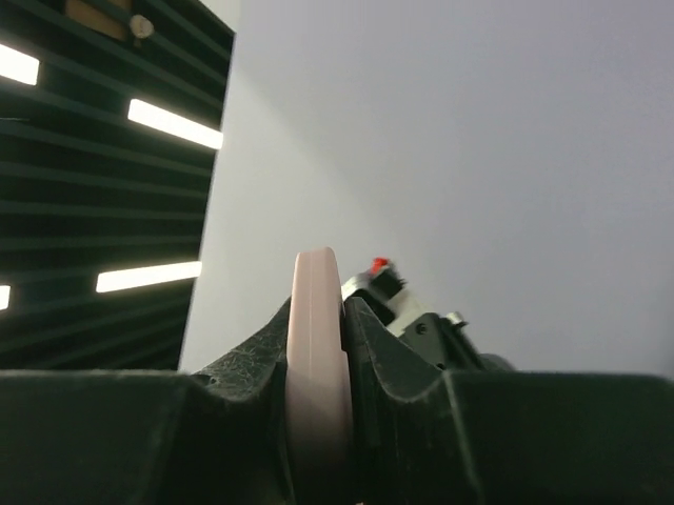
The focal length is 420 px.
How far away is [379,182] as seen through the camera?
2.583ft

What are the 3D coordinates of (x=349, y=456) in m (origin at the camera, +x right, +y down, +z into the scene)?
(0.003, 0.042, 0.084)

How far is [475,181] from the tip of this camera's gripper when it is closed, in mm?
659

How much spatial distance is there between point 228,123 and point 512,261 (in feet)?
2.057

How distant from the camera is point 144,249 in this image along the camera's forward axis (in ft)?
9.327

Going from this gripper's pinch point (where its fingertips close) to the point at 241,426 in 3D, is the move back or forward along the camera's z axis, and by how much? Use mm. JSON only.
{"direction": "back", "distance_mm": 101}

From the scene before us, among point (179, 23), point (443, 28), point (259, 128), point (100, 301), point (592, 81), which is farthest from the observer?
point (100, 301)

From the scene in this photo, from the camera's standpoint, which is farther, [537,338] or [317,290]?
[537,338]

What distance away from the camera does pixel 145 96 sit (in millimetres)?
2363

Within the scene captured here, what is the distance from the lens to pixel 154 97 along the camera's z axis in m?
2.430

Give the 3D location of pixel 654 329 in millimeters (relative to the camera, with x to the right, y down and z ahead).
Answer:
(528, 130, 677)

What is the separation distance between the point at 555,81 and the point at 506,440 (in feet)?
2.668

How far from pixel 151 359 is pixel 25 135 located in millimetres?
2071

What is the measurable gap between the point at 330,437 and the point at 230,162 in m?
0.852

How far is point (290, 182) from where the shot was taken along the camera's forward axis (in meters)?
0.838

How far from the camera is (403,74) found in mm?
762

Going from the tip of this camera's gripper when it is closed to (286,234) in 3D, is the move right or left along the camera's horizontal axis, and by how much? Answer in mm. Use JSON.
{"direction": "left", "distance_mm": 94}

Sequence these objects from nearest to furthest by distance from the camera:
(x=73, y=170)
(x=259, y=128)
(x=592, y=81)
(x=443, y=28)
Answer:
1. (x=592, y=81)
2. (x=443, y=28)
3. (x=259, y=128)
4. (x=73, y=170)

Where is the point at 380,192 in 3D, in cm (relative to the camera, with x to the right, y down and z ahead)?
(8.7, -11.2, 78.8)

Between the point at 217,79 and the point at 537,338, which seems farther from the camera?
the point at 217,79

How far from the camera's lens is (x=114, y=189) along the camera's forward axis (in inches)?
94.75

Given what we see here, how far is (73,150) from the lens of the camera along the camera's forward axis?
208.7 centimetres

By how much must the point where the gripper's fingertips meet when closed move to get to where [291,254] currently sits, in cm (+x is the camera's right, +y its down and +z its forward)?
(-8.6, -1.3, 69.7)

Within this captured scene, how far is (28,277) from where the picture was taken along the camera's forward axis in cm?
212.2

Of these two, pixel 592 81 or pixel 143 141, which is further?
pixel 143 141

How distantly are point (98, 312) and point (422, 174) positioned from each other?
2.594m

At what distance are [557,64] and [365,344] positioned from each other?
77.7cm
